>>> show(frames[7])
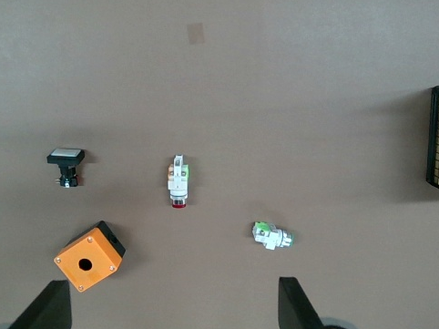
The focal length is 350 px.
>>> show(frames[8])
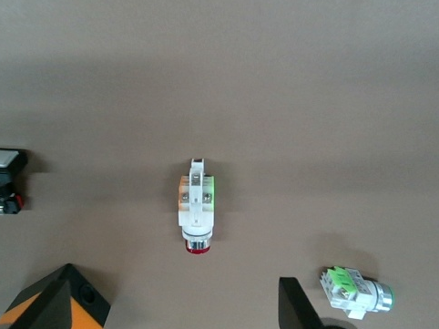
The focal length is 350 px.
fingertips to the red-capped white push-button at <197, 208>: right by 1 cm, then up by 1 cm, then forward by 13 cm
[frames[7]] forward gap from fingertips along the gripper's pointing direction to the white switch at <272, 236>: 39 cm
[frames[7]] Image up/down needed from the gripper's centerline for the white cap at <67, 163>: up
